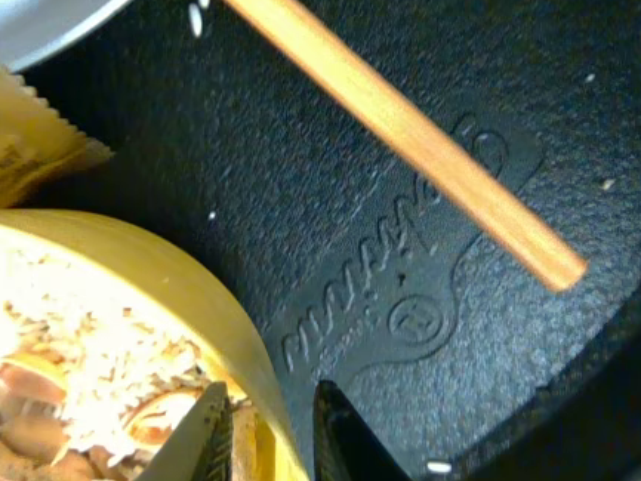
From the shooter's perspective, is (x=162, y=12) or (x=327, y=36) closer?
(x=327, y=36)

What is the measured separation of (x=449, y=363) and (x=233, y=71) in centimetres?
9.0

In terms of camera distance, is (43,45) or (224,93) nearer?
(43,45)

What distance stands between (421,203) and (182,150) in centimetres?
5.7

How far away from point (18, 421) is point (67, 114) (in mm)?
79

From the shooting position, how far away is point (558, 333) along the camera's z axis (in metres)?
0.126

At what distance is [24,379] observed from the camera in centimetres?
11.6

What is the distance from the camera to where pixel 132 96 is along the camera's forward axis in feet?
0.343

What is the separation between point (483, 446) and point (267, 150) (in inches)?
3.89

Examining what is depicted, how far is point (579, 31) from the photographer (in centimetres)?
10.5

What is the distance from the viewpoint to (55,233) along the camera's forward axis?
3.18 inches

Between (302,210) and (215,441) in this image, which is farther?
(302,210)

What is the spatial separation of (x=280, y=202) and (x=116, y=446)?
0.076 metres

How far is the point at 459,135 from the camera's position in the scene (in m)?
0.110

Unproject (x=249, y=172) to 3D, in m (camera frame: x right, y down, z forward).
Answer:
(-0.017, -0.016, 0.111)

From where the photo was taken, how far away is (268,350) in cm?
12.5

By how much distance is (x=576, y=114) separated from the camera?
110mm

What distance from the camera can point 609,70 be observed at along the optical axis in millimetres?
108

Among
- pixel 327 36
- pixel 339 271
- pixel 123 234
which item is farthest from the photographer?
pixel 339 271

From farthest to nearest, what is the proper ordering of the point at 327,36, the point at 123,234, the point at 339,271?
the point at 339,271
the point at 123,234
the point at 327,36

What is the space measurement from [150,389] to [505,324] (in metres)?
0.091

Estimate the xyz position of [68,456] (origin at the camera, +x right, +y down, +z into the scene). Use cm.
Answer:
(-6.5, 5.6, 11.8)

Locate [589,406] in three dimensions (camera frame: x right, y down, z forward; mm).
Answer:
(68, 42, 128)
